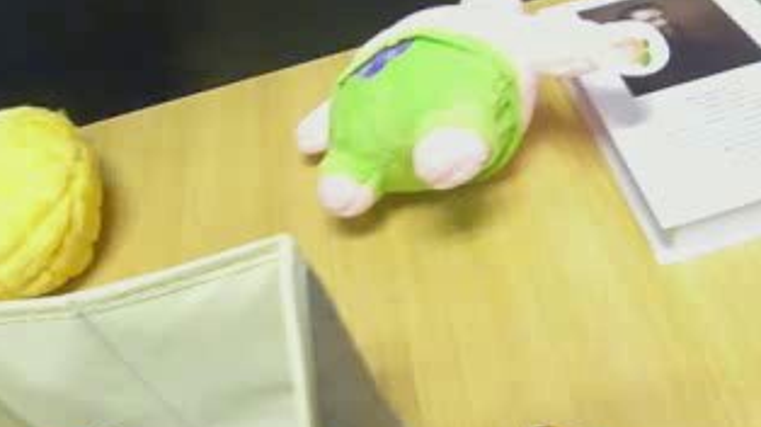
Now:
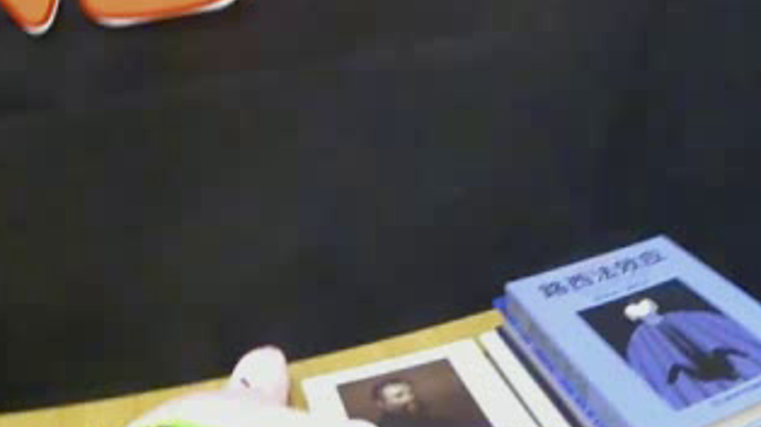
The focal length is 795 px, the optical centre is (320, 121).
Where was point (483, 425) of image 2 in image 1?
[753, 50]
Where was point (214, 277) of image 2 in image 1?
out of view
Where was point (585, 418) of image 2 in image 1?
out of view
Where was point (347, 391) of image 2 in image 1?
[592, 17]
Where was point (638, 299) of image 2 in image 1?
out of view
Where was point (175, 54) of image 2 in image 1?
out of view
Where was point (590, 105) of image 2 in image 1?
out of view
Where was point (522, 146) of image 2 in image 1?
out of view
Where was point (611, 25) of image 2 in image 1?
out of view
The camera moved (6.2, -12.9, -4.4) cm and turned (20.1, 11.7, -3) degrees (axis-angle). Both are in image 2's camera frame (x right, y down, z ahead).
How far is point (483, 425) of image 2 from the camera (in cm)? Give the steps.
Match in image 1: (753, 50)
Lens distortion: too large to triangulate
Estimated depth: about 56.4 cm
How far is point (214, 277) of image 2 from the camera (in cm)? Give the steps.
Match in image 1: out of view, so can't triangulate
Estimated depth: about 80.6 cm
